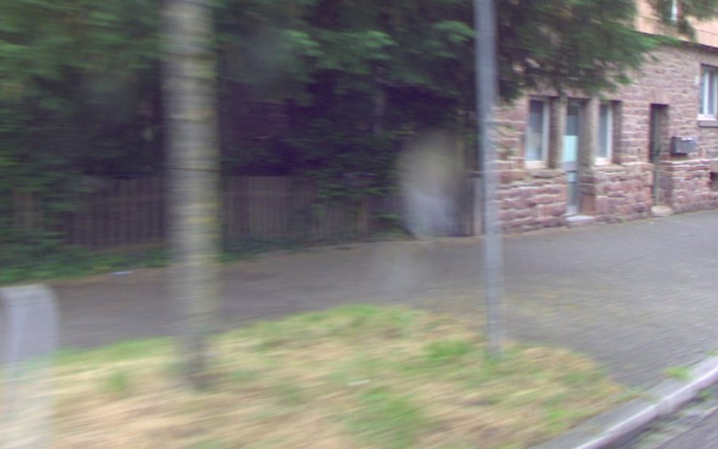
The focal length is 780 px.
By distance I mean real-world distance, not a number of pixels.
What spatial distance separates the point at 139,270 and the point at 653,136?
13.3 m

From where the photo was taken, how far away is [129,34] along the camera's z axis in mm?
5743

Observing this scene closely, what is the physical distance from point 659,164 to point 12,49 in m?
13.8

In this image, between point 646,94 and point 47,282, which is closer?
point 47,282

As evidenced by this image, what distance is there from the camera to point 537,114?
42.7ft

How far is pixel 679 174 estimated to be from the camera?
16466 mm

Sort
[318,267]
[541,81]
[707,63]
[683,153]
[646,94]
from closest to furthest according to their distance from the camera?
[318,267] → [541,81] → [646,94] → [683,153] → [707,63]

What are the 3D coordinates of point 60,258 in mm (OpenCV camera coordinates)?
(-2686, 295, 6956)

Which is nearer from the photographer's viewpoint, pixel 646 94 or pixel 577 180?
pixel 577 180

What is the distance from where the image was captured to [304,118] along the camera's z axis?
894cm

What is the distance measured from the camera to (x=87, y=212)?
9234 millimetres

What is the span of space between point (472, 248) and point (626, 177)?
6185 millimetres

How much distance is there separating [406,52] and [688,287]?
12.9 ft

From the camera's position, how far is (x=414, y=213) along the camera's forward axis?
1043 centimetres

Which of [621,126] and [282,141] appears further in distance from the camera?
[621,126]

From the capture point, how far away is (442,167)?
39.8 ft

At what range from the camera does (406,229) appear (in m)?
10.4

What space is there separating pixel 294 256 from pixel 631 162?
8.77 metres

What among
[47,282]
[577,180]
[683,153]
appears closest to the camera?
[47,282]

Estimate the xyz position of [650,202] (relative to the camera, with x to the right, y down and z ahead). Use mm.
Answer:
(5727, -441, 15567)

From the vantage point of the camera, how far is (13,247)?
6685mm

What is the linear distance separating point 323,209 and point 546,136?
18.3 ft

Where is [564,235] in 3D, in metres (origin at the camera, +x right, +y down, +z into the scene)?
(3.15, 0.15, 12.12)
